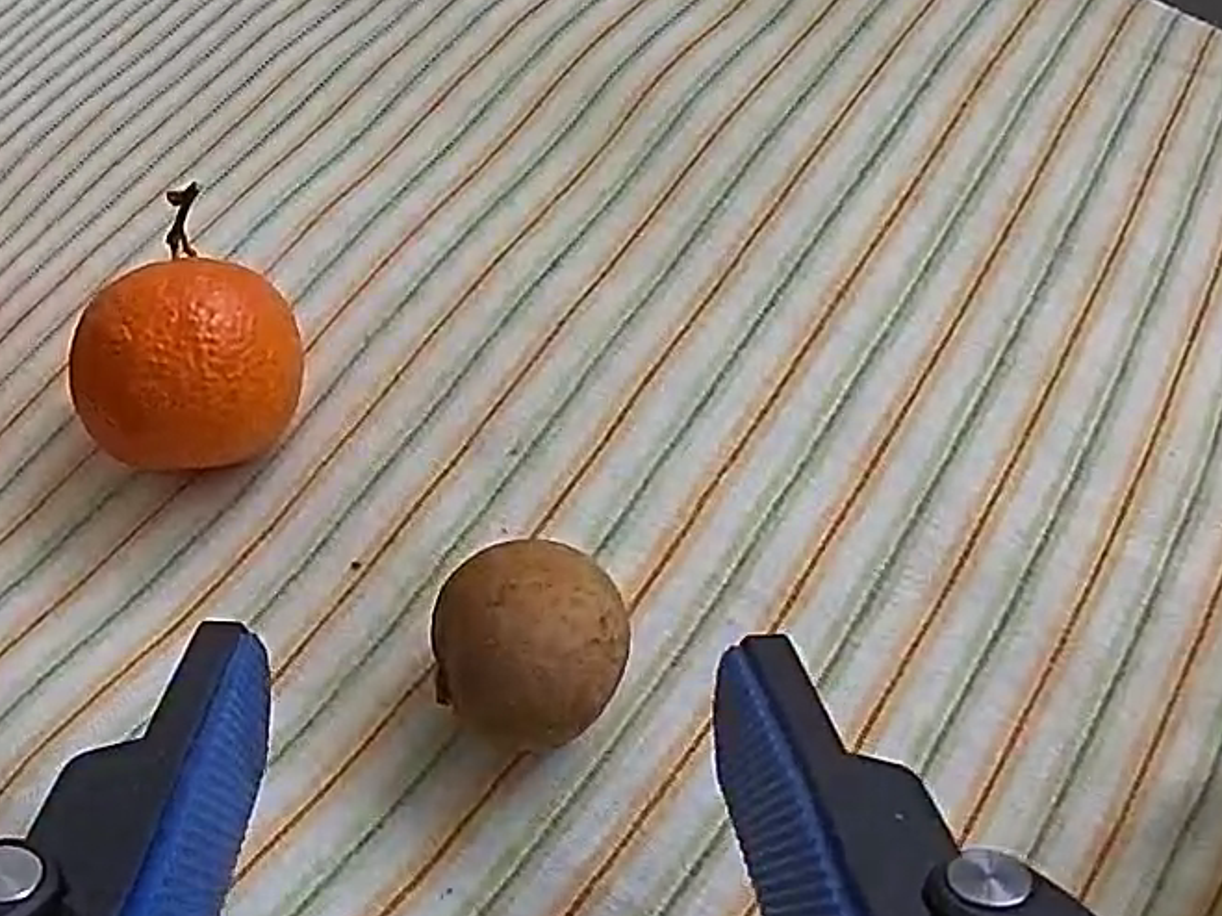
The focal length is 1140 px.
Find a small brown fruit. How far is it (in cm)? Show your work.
Pixel: (529, 623)
Edges: (482, 730), (572, 550)
Span in the image = sqrt((572 - 482)**2 + (730 - 550)**2) = 201 px
Real span ~ 2.5 cm
Depth = focal length * real span / span in the image = 1140 * 2.5 / 201 = 14.2 cm
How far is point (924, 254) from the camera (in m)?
0.184
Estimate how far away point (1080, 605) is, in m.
0.142
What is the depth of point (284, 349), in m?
0.172
